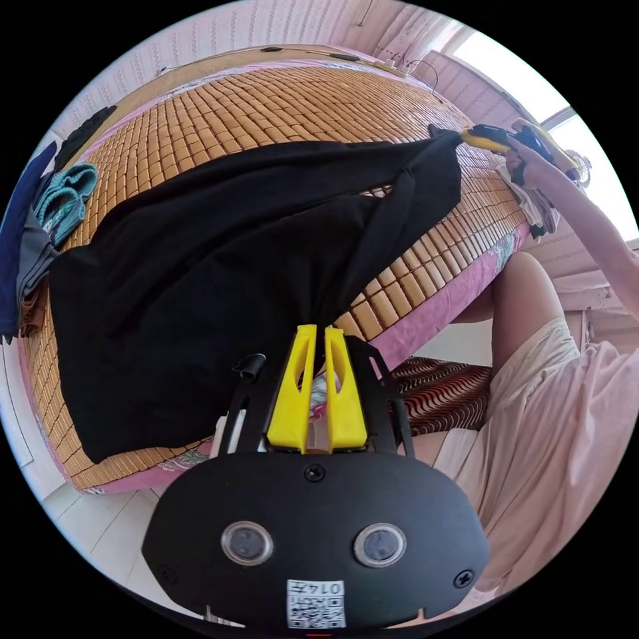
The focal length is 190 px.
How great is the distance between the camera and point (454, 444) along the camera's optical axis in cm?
26.0

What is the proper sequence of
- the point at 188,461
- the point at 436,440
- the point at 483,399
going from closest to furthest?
the point at 188,461 < the point at 436,440 < the point at 483,399

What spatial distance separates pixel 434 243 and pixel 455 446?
15.65 inches

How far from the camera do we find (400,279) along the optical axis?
0.948 ft

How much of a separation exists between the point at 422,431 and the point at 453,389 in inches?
7.96

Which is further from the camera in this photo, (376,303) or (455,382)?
(455,382)

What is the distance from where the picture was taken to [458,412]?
356mm

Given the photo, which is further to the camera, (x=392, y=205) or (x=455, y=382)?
(x=455, y=382)

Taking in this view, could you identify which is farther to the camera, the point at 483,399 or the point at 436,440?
the point at 483,399

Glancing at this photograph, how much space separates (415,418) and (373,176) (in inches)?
21.31

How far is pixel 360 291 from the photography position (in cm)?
27.0

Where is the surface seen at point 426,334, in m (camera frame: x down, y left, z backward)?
(0.016, -0.207, -0.337)

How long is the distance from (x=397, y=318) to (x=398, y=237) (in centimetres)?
13.9

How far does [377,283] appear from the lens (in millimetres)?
280

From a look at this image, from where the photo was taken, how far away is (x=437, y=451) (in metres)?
0.261

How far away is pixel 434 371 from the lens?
2.089ft

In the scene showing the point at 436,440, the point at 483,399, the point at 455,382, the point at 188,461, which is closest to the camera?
the point at 188,461

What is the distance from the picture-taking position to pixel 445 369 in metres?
0.611

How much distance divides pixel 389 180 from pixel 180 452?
0.607 m

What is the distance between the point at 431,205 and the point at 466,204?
193 mm

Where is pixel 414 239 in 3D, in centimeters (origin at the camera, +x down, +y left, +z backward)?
(-15.9, -16.8, -29.7)

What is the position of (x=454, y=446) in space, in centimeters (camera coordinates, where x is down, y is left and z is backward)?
(22.7, -25.1, -25.5)

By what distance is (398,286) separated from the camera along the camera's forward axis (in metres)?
0.288
